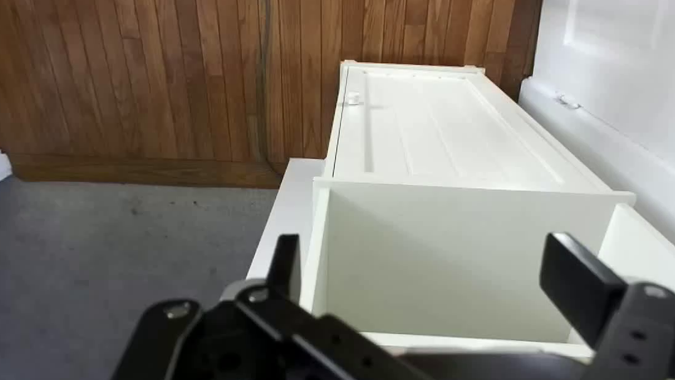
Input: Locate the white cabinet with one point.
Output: (432, 252)
